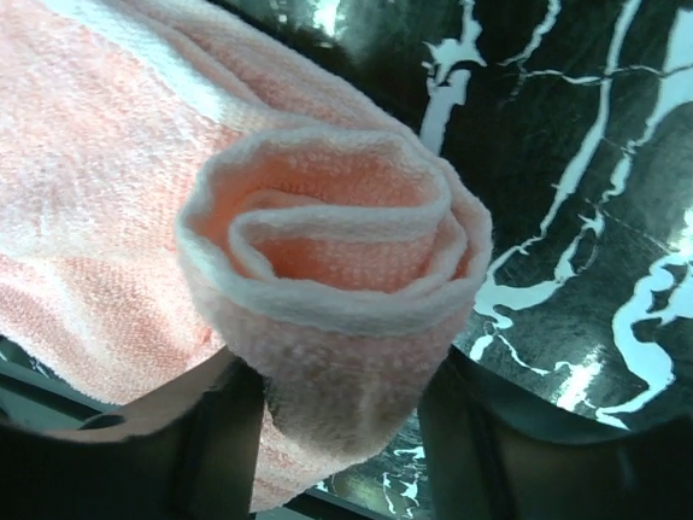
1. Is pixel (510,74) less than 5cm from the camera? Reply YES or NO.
NO
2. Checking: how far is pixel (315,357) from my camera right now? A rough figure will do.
about 9cm
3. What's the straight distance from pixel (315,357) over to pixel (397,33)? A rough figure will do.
about 7cm
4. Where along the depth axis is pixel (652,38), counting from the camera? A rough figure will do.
about 9cm
